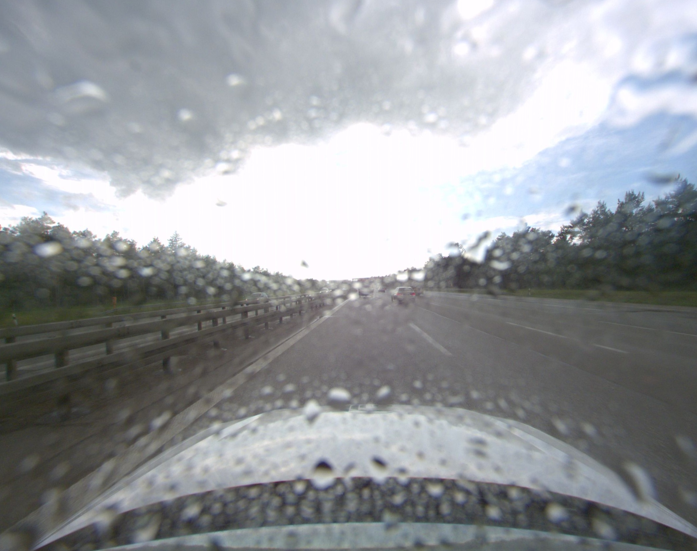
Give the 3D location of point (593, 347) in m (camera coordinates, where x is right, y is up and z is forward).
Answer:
(5.79, -1.68, 7.21)

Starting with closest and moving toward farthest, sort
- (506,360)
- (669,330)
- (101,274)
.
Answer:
(506,360)
(669,330)
(101,274)

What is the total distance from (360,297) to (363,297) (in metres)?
0.32

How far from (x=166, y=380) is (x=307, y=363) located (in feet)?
8.02

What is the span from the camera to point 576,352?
671 cm

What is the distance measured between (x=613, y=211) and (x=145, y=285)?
88614 millimetres

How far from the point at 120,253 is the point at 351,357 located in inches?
2775

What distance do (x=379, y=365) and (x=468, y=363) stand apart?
1.71 m

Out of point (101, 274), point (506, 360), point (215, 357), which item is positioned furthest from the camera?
point (101, 274)

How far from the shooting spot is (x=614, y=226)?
39648 mm

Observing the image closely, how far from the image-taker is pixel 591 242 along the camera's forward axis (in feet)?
144

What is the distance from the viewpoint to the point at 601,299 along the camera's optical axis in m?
27.1

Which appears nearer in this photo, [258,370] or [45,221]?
[258,370]

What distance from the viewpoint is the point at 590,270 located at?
41.1 meters

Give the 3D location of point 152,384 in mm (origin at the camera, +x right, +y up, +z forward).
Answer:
(-3208, -1771, 5327)

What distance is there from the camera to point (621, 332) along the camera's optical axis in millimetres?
9257

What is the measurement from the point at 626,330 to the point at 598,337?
226cm

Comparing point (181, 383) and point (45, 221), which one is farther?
point (45, 221)

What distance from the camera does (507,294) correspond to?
1745 inches

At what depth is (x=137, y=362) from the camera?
488cm

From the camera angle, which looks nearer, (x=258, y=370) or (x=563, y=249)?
(x=258, y=370)

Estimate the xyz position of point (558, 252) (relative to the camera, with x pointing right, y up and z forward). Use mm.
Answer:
(37541, 3979, 55174)

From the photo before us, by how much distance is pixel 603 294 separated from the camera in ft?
108
